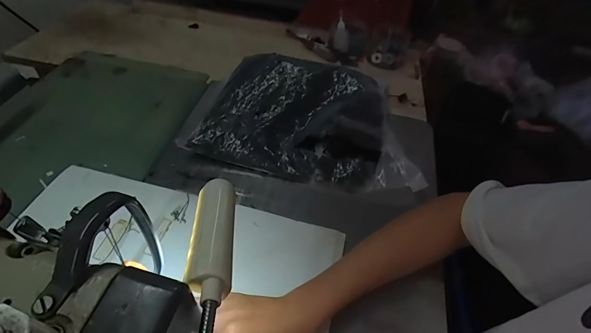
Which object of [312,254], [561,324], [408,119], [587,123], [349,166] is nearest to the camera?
[561,324]

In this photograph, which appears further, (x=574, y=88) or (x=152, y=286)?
(x=574, y=88)

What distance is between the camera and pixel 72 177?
1.468 feet

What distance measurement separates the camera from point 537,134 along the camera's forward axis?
0.918 metres

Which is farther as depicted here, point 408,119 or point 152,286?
point 408,119

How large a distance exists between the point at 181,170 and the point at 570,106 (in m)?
1.023

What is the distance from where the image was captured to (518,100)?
0.999 m

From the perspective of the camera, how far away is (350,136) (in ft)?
1.548

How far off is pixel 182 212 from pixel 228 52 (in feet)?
1.466

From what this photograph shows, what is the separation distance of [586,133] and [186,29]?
1.074 m

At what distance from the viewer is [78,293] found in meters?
0.133

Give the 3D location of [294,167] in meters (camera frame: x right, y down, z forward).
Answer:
(-0.002, 0.002, 0.462)

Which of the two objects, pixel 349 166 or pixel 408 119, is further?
pixel 408 119

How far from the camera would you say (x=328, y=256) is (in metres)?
0.411

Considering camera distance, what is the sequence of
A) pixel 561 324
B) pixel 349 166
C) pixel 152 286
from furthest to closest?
1. pixel 349 166
2. pixel 561 324
3. pixel 152 286

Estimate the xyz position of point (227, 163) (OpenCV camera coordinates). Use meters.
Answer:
(-0.100, -0.004, 0.476)

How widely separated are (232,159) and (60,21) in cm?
59.1

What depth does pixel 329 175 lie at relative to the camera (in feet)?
1.521

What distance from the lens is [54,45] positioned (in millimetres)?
648

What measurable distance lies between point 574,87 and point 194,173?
1031 mm

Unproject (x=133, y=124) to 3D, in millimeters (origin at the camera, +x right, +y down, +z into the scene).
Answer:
(-263, -68, 528)

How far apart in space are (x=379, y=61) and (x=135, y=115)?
0.513m

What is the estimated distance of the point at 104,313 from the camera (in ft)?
0.427
